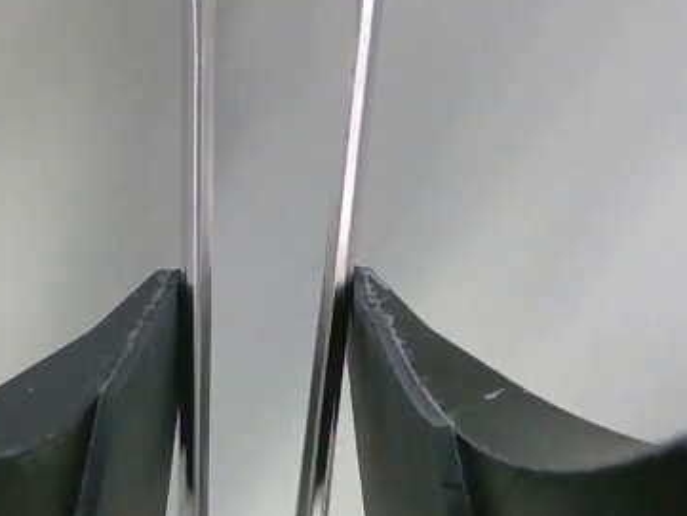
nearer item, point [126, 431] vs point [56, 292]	Point [126, 431]
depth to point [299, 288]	21 centimetres
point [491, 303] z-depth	22 centimetres
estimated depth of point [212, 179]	20 centimetres
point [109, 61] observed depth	18 centimetres
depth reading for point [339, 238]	21 centimetres
